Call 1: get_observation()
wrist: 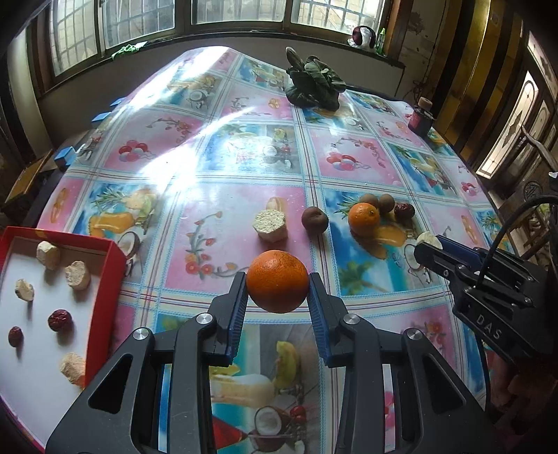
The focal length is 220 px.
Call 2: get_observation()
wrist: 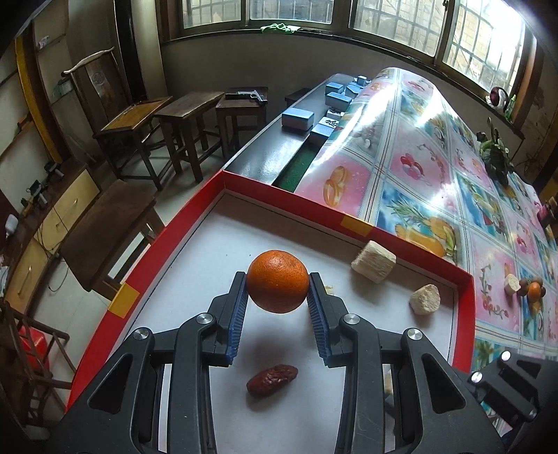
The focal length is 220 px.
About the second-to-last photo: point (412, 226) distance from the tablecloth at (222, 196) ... 22 centimetres.
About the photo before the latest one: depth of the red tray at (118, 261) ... 15 centimetres.
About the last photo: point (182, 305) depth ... 14 centimetres.
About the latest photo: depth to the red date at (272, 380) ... 10 centimetres.
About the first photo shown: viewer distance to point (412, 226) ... 22 centimetres.
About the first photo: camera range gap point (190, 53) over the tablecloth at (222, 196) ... 15 centimetres.
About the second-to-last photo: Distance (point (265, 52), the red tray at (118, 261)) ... 125 centimetres.
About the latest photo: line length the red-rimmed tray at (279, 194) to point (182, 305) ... 12 centimetres.
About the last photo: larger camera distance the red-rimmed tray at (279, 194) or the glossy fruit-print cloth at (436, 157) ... The glossy fruit-print cloth.
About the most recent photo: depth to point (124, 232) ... 51 centimetres.
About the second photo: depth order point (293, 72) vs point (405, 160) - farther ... Point (293, 72).
